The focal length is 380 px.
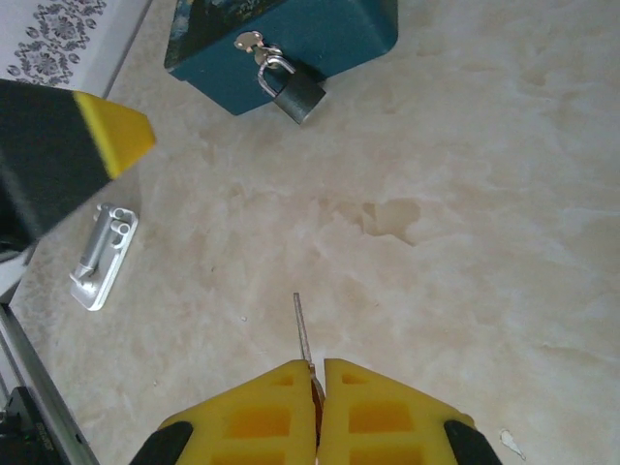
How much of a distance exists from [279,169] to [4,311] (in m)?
0.547

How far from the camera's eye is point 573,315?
0.168 meters

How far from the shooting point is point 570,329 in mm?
167

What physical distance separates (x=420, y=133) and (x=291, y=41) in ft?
0.372

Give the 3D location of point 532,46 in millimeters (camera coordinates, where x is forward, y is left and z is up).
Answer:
(214, -126, 108)

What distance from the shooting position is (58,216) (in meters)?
0.141

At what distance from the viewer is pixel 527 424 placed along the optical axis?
0.166 meters

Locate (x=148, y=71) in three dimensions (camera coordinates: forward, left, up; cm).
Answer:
(50.3, 21.5, 22.0)

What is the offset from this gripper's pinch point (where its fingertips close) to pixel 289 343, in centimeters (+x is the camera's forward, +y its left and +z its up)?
(15.6, 1.4, -3.5)

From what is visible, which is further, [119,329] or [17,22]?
[17,22]

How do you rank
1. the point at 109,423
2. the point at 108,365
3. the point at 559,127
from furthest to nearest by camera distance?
the point at 108,365
the point at 109,423
the point at 559,127

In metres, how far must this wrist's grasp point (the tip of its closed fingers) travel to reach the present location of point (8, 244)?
0.124

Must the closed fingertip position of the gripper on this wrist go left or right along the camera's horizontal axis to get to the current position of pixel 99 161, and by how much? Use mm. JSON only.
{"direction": "left", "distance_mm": 83}

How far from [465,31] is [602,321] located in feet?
0.614

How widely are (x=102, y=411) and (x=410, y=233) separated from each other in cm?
32.0

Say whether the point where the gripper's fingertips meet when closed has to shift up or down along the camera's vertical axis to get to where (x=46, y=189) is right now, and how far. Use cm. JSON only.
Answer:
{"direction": "up", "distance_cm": 5.3}

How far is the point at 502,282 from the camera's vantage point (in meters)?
0.188

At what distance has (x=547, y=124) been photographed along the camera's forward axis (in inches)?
7.75

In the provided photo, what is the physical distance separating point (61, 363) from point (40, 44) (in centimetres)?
45.1

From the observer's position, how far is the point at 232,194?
0.327 metres

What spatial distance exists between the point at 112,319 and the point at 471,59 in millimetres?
382

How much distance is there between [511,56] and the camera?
0.717ft

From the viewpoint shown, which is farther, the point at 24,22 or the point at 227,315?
the point at 24,22

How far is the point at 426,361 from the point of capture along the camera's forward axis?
19.8 cm

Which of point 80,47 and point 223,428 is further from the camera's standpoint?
point 80,47

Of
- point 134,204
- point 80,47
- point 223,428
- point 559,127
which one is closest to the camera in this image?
point 223,428

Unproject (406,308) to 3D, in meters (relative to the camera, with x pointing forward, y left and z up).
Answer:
(0.212, -0.054, -0.040)
